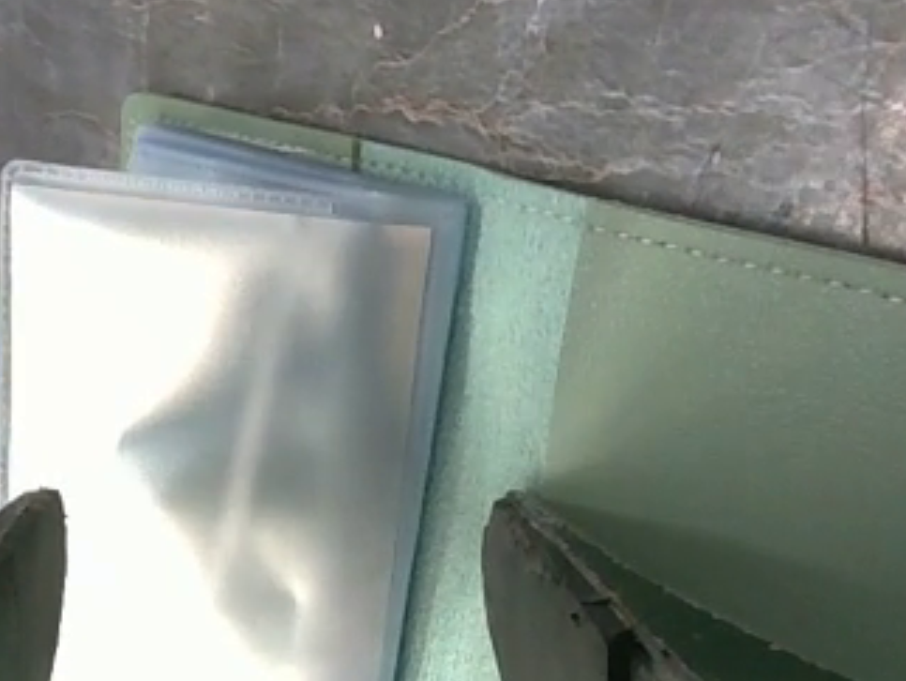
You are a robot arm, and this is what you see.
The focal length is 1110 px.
- Work out how far the green cover at (873, 460) is from the camera's viewpoint. Measure in centimeters. Use a full sentence.
- The range from the camera to the green cover at (873, 460) is 11.6 cm.
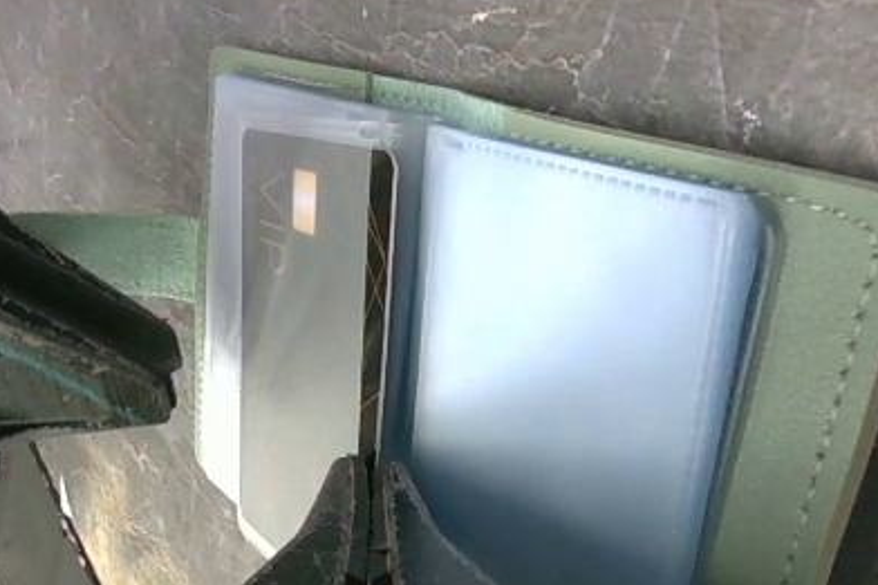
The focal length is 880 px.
- Work out how far the green cover at (850, 254) is from the camera's viewpoint. Measure in centimeters. Use a full sentence.
- The range from the camera to the green cover at (850, 254) is 9.1 cm.
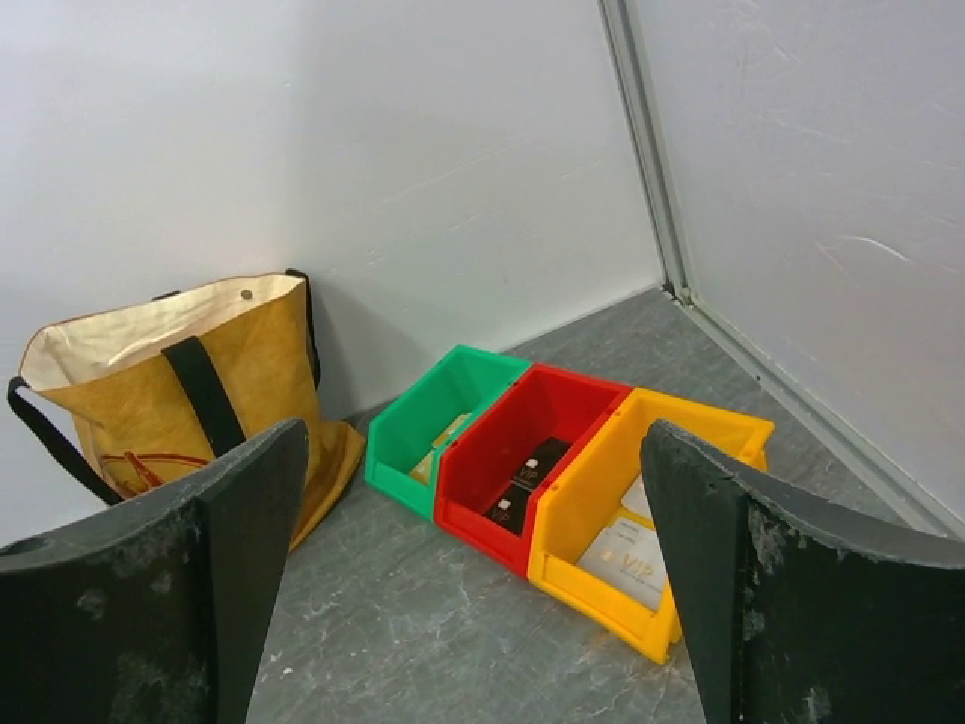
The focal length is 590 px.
- Work out how far the strap at (189, 361) is from the camera's viewpoint. Measure in centimeters. Use a full sentence.
- The range from the camera to the strap at (189, 361) is 51.5 cm.
